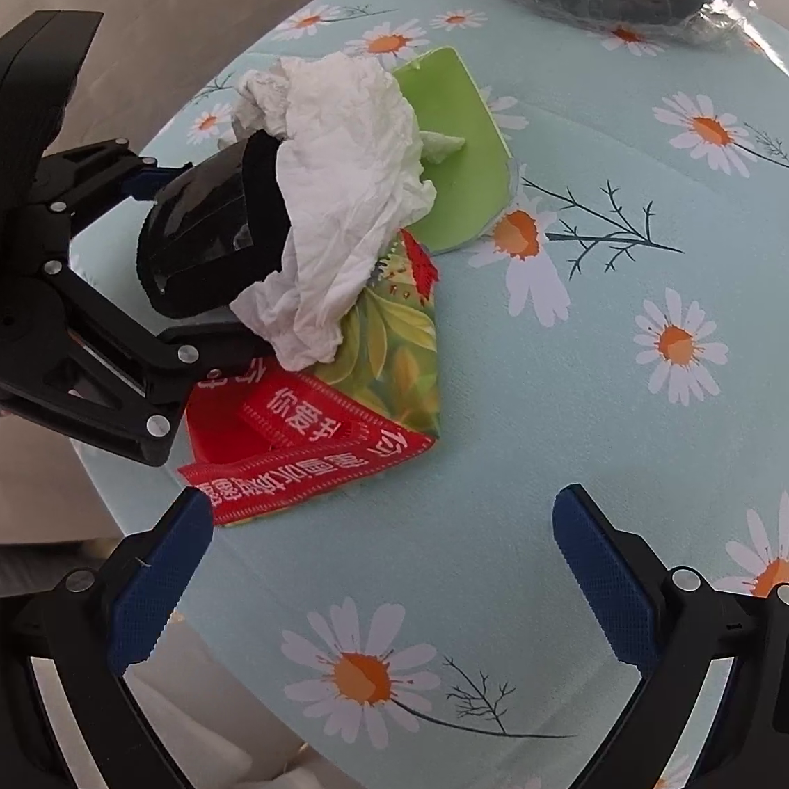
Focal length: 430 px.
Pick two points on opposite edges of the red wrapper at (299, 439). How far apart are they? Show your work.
Physical span ~ 5.1 cm
Edges: (269, 362), (321, 494)
Span in pixels = sqrt((321 - 269)**2 + (494 - 362)**2) = 142 px
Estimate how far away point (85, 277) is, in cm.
23.8
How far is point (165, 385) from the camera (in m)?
0.122
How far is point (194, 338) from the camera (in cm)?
13.4
